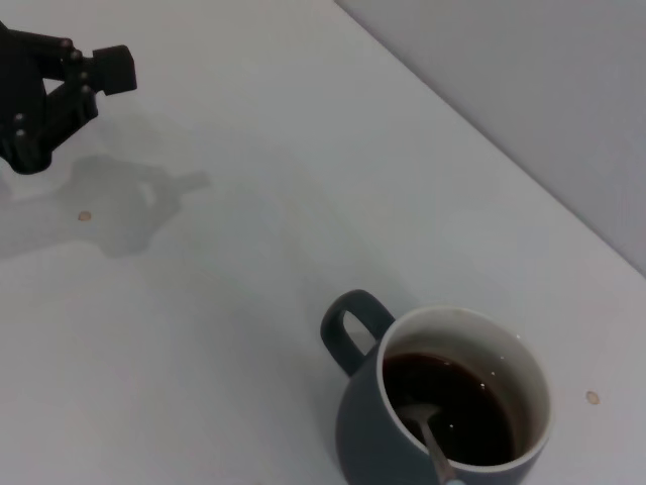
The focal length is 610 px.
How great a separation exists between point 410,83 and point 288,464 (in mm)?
341

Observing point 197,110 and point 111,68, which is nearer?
point 111,68

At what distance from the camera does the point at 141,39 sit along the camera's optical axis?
497 mm

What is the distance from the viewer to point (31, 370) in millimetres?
316

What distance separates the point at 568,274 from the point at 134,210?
0.964ft

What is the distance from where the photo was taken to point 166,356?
33.4cm

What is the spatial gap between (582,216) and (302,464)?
0.281 metres

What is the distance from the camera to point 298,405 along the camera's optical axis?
0.330 meters

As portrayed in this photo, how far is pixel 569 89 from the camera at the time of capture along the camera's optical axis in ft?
1.355

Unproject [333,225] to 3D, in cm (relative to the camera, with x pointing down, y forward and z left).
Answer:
(-1.2, 41.3, -0.2)

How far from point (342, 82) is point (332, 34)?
6.7 cm

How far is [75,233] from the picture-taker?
372mm

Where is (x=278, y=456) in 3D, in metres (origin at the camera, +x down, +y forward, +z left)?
(0.108, 0.311, 0.026)

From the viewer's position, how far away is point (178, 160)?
42.4cm

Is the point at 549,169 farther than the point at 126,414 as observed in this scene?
Yes

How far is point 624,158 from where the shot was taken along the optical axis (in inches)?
15.90

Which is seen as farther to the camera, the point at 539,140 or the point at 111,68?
the point at 539,140
